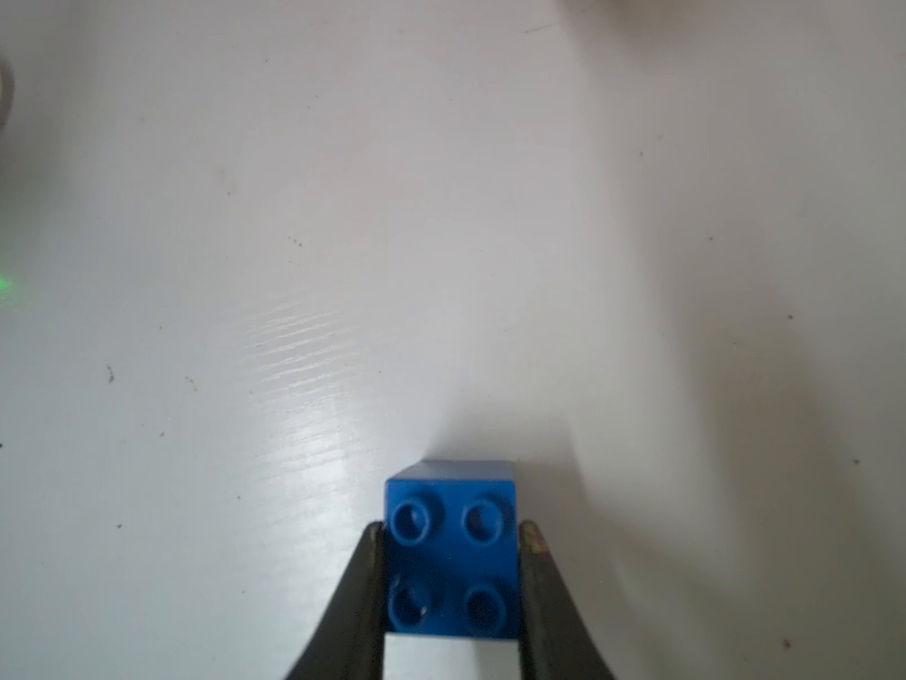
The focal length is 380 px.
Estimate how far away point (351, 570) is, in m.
0.081
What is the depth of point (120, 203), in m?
0.153
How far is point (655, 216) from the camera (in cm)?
13.1
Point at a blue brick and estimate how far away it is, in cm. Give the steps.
Location: (451, 501)
Opposite edges: (386, 553), (517, 548)
Size in the image = sqrt((517 - 386)^2 + (553 - 548)^2) = 131 px
Actual size: about 3.0 cm
Distance from the camera = focal length * actual size / size in the image = 380 * 3.0 / 131 = 8.7 cm
